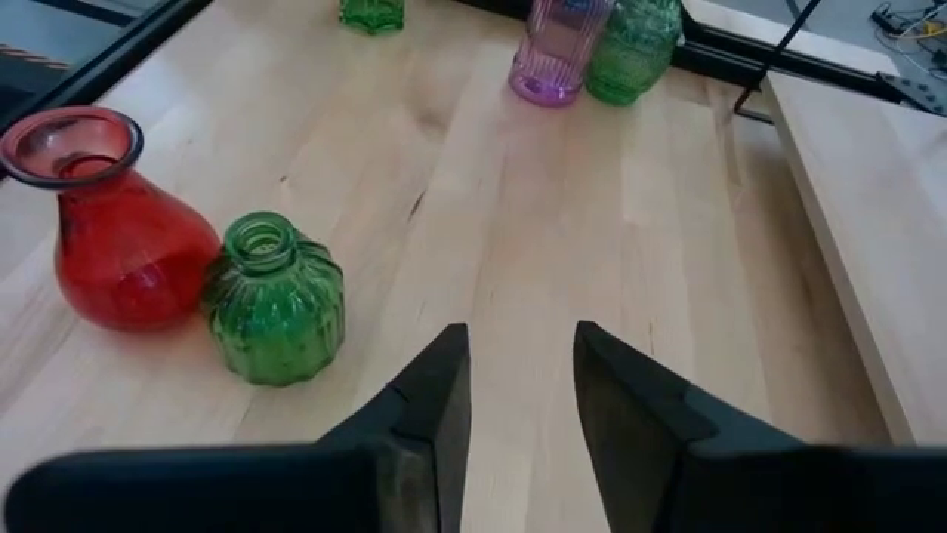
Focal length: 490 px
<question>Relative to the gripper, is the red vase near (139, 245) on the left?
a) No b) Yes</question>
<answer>b)</answer>
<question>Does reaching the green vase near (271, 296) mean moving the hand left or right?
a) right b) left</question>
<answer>b)</answer>
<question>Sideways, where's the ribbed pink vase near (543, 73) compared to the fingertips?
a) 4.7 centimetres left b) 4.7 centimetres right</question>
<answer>b)</answer>
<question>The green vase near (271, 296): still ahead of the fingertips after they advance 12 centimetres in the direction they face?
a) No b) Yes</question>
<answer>a)</answer>
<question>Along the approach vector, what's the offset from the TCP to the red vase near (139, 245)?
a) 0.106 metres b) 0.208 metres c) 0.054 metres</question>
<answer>a)</answer>
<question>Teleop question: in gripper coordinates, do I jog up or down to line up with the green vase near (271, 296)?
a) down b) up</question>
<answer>a)</answer>
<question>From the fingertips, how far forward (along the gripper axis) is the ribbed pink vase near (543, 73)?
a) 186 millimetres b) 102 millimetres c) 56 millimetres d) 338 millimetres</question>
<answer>d)</answer>
